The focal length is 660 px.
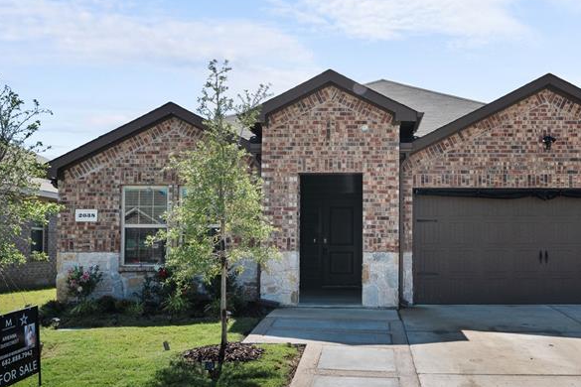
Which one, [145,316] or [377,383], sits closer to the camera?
[377,383]

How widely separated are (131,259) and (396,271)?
18.7ft

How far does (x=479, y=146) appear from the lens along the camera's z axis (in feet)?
45.1

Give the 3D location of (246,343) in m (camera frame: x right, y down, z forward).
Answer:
(-0.61, 2.17, 9.71)

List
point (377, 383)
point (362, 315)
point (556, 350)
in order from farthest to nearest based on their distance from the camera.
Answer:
point (362, 315) > point (556, 350) > point (377, 383)

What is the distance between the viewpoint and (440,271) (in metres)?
13.8

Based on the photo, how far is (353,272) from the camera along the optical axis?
17.3m

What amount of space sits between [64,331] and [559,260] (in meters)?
9.78

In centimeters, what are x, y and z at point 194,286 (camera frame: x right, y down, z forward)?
(-194, 190, 1387)

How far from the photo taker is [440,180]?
13.8 meters

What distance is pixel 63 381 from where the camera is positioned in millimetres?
8240

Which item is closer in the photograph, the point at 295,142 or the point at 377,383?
the point at 377,383

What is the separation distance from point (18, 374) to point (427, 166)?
28.9 feet

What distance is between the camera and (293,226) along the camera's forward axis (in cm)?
1364

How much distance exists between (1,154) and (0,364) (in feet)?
12.0

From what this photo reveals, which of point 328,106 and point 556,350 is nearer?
point 556,350

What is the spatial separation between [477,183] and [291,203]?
397cm

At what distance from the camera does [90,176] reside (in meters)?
14.7

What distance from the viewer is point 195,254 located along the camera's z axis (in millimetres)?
8840

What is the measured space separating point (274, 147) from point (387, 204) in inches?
104

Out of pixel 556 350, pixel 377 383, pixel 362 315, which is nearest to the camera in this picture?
pixel 377 383

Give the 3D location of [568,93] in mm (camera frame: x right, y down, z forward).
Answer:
(5906, -2119, 13402)

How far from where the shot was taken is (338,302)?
1409cm
